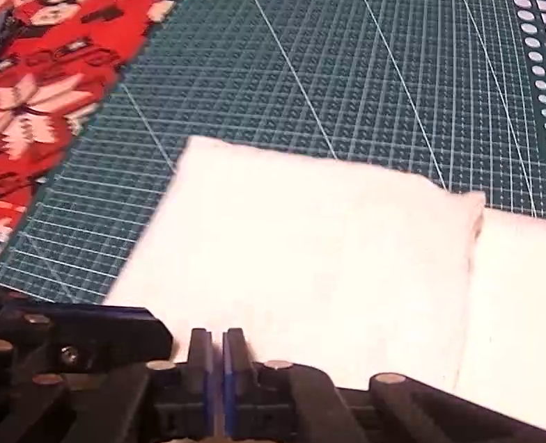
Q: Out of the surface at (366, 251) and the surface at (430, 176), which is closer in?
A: the surface at (366, 251)
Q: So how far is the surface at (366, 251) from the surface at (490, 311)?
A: 5.1 cm
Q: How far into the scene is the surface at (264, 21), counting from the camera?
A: 33.5 cm
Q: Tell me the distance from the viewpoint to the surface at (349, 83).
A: 28.4 cm
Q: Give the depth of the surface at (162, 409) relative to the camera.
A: 9.2 cm
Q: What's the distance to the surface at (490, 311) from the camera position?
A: 17.2 cm
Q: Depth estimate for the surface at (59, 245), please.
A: 23.8 cm
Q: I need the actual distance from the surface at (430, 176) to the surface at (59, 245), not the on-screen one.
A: 18.0 cm
